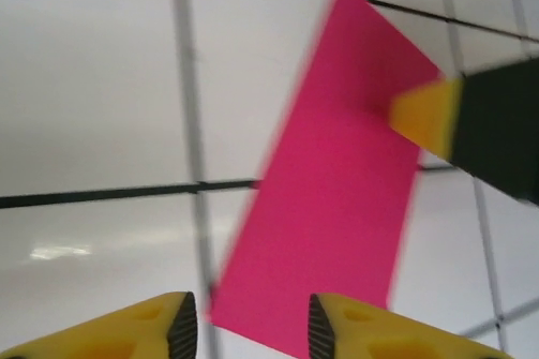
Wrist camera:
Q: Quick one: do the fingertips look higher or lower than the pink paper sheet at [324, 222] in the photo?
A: In the photo, the fingertips appear lower than the pink paper sheet at [324, 222].
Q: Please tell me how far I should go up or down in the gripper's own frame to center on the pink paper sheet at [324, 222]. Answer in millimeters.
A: Go 46 mm down.
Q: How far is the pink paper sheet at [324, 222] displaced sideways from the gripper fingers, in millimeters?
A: Probably 35 mm right.
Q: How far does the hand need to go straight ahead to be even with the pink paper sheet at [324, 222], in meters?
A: The pink paper sheet at [324, 222]: 0.100 m.
